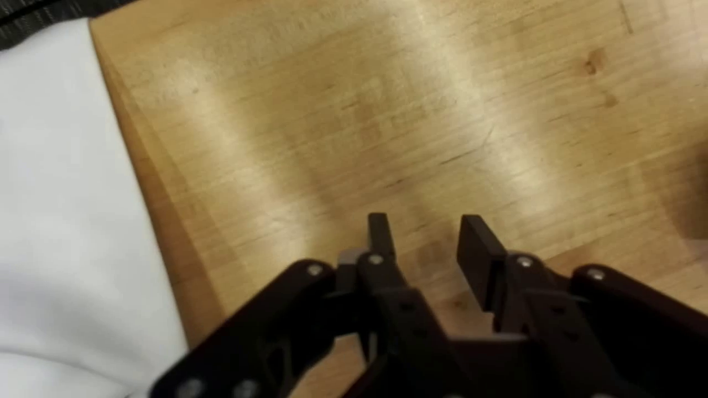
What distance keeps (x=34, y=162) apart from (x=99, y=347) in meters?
0.092

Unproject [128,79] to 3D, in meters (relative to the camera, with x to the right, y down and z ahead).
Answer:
(-0.107, -0.057, 0.192)

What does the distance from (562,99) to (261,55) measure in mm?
141

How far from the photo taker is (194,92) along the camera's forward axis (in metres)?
0.191

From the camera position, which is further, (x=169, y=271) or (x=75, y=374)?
(x=169, y=271)

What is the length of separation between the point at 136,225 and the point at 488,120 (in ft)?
0.534

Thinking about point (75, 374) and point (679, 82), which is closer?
point (75, 374)

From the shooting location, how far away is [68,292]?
163 millimetres

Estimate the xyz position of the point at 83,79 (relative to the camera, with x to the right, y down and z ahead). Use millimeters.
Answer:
(-126, -56, 188)

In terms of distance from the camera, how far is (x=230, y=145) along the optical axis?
19.1 centimetres

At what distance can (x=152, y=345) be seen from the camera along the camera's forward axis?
0.518 ft

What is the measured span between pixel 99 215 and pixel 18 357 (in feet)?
0.203

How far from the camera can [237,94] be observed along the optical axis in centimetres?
19.1

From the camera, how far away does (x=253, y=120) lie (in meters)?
0.191

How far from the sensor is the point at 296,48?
18.9cm

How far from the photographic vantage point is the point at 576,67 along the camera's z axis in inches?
7.33

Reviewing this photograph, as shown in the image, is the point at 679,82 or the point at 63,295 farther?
the point at 679,82

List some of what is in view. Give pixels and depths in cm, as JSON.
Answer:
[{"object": "white cloth", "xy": [72, 183], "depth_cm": 17.9}]
